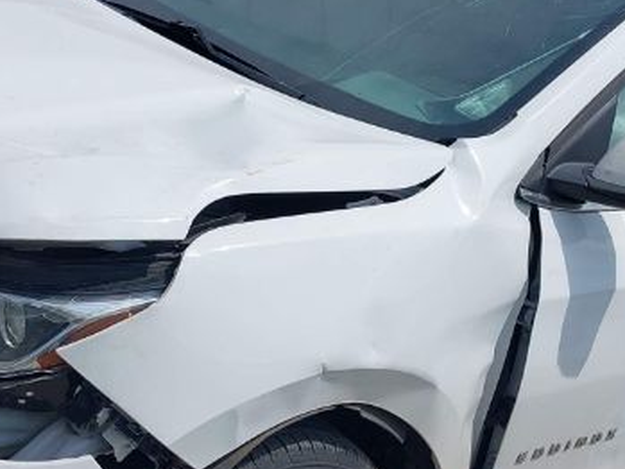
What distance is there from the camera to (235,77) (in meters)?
2.74

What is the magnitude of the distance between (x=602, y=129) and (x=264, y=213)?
906mm

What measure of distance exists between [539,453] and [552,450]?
0.04 m

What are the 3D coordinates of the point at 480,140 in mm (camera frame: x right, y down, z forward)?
(338, -189, 2654)

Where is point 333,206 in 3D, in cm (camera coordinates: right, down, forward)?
(4, -5, 238)

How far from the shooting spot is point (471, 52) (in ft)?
9.66

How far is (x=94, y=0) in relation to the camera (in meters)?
3.11

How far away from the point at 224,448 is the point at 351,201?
0.52 m

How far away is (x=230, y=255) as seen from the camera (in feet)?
7.12

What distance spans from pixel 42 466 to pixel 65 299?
0.26 meters

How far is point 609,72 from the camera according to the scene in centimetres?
285

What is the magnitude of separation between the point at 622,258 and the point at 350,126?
0.67 metres

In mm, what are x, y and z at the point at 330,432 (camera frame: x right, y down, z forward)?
(33, 365, 2435)

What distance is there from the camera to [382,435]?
2.56 metres

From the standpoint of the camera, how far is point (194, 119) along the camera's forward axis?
2.43 meters

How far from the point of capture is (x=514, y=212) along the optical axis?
2.63 metres

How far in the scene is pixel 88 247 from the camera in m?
2.10

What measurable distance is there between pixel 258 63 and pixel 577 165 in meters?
0.73
